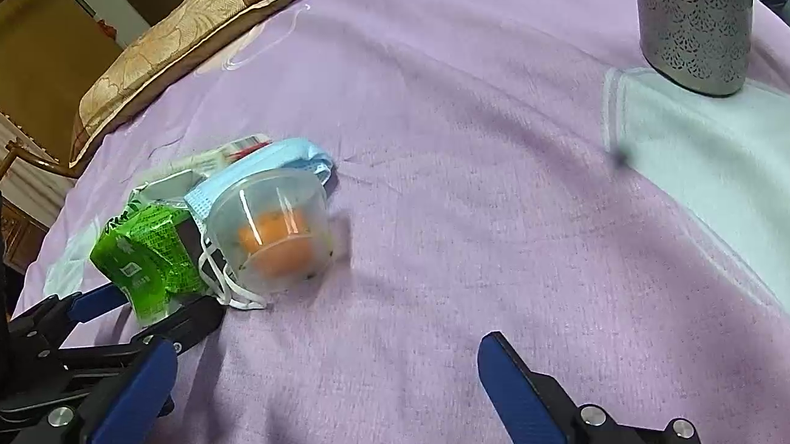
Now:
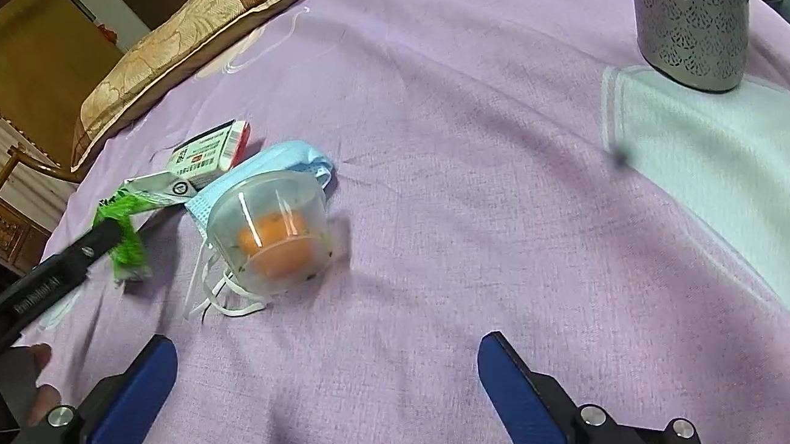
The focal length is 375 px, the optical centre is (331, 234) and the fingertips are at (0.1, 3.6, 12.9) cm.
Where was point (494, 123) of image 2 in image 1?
[495, 122]
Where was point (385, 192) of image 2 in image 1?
[385, 191]
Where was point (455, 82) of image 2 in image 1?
[456, 81]
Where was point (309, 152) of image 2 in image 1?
[310, 149]
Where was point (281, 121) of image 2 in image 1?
[281, 118]
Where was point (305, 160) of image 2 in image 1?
[305, 156]
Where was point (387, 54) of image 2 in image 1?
[388, 52]
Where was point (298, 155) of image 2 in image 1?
[298, 151]
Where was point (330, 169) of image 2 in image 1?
[329, 166]
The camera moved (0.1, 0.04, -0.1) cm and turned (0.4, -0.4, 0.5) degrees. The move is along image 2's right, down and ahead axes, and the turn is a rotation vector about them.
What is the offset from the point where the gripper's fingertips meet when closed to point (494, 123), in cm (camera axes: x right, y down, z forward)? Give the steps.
Match in image 1: (495, 122)
Lens distortion: too large to triangulate
Depth by eye ≈ 15.2 cm
Right of the camera ≈ 7.4 cm
Down from the camera ≈ -5.0 cm
From the fingertips = (right, down, depth) - fingertips = (7.4, -5.0, 15.2) - (0.1, 3.6, 12.9) = (7.3, -8.6, 2.3) cm
Between the fingers? no
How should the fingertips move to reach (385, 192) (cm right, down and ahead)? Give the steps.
Match in image 1: (385, 191)
Lens distortion: small
Corrected for the turn = (385, 191) rotated by (-0.4, 0.4, -0.5) degrees = (387, 193)
Shift in x = 387 - 385 = 2 px, too small to triangulate
Depth by eye ≈ 17.1 cm
Right of the camera = (x - centre x) × depth / focal length = (385 - 331) × 17.1 / 375 = 2.5 cm
Down from the camera = (y - centre y) × depth / focal length = (192 - 234) × 17.1 / 375 = -1.9 cm
From the fingertips = (right, down, depth) - fingertips = (2.5, -1.9, 17.1) - (0.1, 3.6, 12.9) = (2.4, -5.5, 4.2) cm
Between the fingers? no
